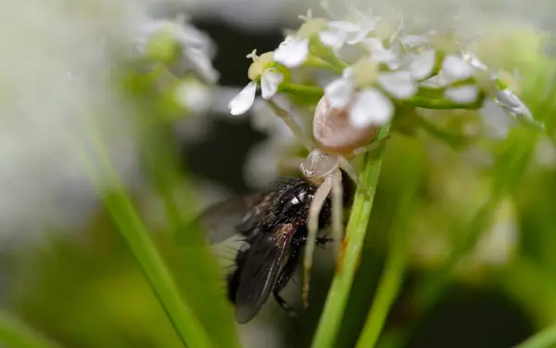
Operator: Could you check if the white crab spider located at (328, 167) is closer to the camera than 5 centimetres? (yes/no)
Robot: No
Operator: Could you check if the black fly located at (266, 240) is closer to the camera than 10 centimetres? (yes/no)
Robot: Yes
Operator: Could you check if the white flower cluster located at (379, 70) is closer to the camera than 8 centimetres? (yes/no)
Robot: Yes
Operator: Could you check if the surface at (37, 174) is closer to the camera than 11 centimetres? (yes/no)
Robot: Yes
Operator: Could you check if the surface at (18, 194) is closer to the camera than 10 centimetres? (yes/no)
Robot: Yes
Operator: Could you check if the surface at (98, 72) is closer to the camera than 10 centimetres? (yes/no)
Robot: Yes
